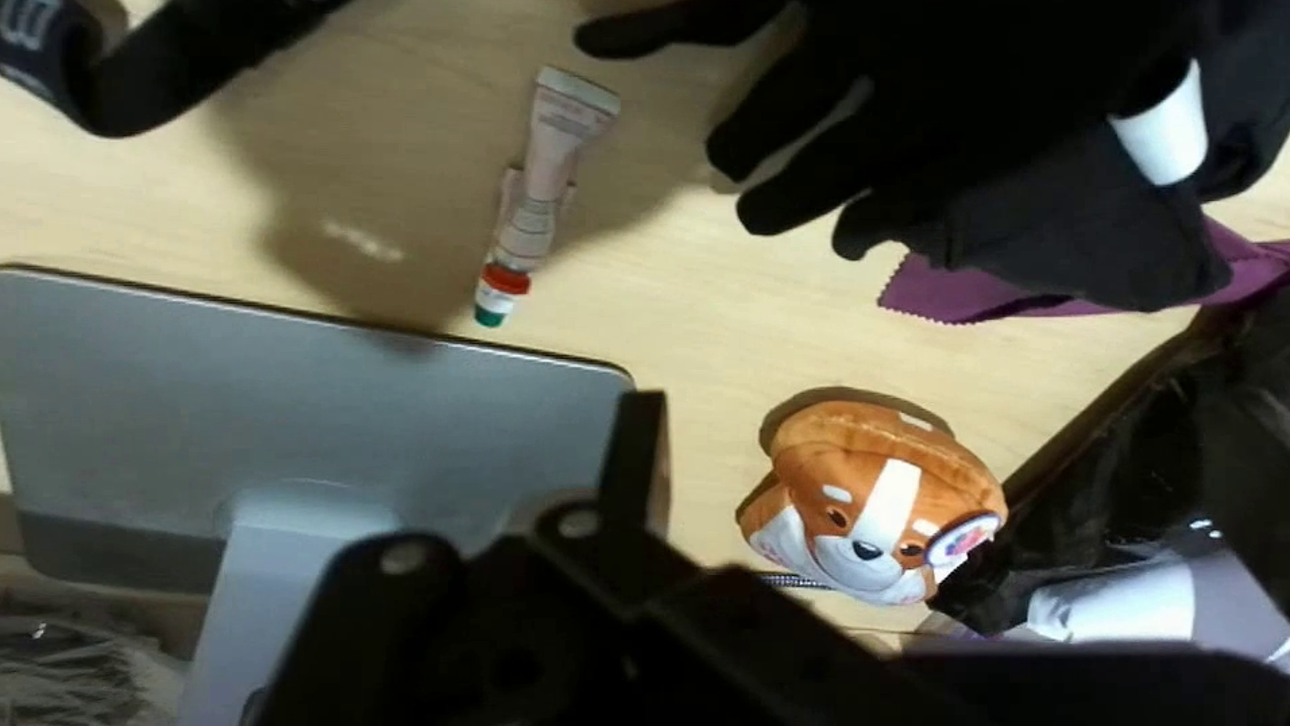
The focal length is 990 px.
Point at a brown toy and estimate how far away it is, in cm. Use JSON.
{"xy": [873, 506], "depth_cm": 44.3}
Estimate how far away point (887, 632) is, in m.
0.63
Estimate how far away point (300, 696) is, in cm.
8.7
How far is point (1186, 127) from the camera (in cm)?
26.9
